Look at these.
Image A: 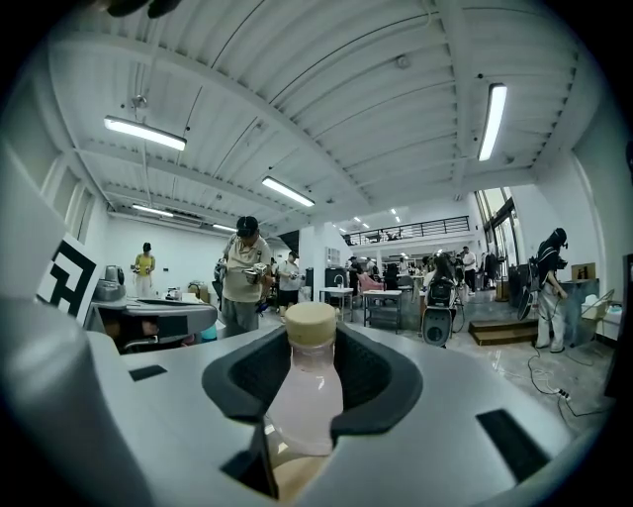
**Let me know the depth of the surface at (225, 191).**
It's 8.3 feet away.

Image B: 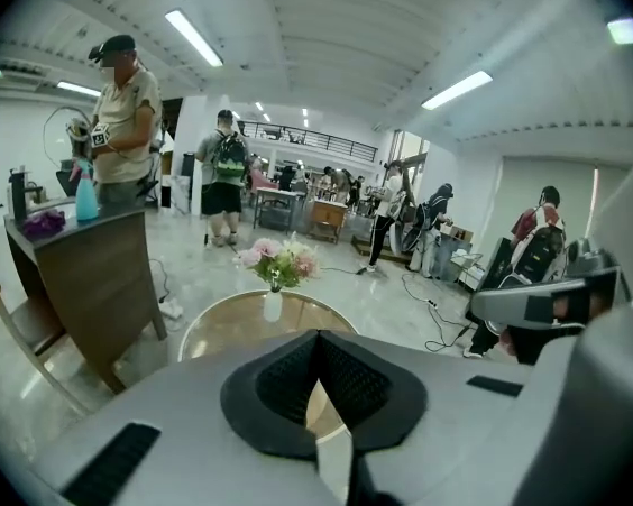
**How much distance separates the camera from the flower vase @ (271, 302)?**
1.8 feet, roughly.

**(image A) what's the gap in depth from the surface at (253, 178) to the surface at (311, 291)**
4.8 feet behind.

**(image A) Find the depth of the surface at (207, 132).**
Around 4.4 feet.

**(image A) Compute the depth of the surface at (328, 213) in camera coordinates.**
The depth is 12.7 feet.

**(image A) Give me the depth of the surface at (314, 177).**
8.1 feet from the camera.

